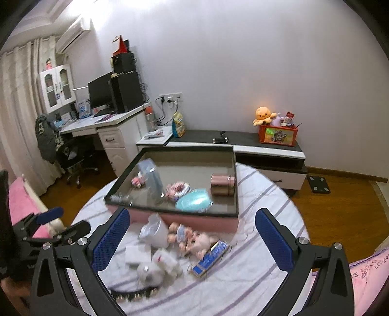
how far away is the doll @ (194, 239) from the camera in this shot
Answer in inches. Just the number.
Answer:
8.7
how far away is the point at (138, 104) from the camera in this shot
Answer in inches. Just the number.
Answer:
53.5
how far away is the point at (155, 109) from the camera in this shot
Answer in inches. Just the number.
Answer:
59.8
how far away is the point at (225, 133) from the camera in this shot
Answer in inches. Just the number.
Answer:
54.1
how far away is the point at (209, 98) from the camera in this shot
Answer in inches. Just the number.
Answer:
52.3
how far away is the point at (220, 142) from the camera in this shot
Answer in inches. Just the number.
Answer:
47.7
